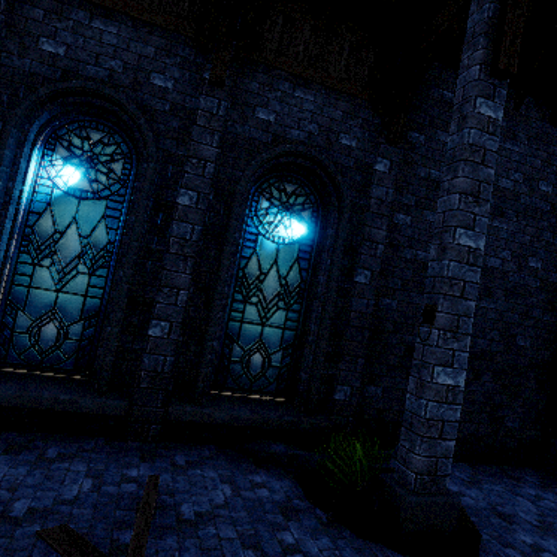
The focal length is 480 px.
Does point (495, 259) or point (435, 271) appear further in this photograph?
point (495, 259)

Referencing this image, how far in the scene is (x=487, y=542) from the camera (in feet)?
17.4

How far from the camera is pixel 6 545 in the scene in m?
4.13

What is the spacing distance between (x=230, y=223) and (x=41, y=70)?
3211 mm

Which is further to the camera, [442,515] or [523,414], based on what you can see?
[523,414]

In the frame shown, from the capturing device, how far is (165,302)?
7.15 metres

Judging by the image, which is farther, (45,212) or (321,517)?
(45,212)

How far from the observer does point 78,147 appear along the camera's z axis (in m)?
7.31

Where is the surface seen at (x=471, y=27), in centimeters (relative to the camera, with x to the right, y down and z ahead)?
(242, -315, 565)

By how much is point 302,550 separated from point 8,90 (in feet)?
21.9

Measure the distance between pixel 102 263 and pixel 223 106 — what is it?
2949 mm

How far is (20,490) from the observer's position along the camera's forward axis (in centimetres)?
512

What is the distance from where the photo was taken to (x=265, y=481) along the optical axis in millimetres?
6230

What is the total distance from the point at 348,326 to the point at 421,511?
332 centimetres

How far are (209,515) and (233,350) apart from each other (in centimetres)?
305

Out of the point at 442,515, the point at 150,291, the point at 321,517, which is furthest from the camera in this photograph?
the point at 150,291

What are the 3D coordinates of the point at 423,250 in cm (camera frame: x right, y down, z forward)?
(260, -52, 825)

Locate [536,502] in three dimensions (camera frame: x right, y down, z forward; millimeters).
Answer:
(3912, 3376, 6885)

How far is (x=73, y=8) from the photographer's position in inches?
272

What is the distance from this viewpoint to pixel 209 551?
4.40 metres

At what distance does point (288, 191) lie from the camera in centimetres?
806

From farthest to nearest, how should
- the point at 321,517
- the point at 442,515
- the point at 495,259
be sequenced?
1. the point at 495,259
2. the point at 321,517
3. the point at 442,515

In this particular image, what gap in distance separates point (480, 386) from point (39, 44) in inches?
347
